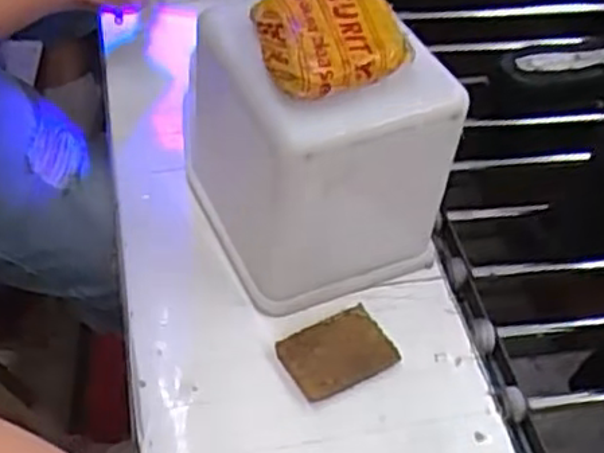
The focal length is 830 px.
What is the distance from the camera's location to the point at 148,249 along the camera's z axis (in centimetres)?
63.7

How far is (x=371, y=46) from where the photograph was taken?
1.635 ft

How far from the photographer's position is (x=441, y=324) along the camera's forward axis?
589 mm

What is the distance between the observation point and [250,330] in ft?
1.89

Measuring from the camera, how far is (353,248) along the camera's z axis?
576 millimetres

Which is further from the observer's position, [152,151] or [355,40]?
[152,151]

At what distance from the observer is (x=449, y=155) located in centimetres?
54.6

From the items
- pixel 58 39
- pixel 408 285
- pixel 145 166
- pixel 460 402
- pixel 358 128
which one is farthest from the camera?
pixel 58 39

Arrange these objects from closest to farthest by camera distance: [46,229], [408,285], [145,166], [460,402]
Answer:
[460,402] < [408,285] < [145,166] < [46,229]

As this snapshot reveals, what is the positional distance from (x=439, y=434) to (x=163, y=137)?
1.090 feet

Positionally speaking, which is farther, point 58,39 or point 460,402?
point 58,39

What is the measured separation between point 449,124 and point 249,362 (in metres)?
0.20

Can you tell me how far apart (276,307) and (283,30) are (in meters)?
0.19

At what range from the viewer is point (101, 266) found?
760 mm

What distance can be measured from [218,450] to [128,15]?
416mm

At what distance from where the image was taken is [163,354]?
556 millimetres

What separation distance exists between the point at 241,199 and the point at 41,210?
0.872 feet

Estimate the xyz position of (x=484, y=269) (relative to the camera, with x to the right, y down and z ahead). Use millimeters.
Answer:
(146, 34, 681)

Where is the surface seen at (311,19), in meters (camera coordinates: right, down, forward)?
(0.006, -0.127, 0.504)

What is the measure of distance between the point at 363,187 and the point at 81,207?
0.33 meters

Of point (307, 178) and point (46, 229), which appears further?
point (46, 229)

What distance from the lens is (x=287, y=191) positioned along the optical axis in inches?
20.05

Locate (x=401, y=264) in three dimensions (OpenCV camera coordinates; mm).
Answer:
(72, 27, 612)
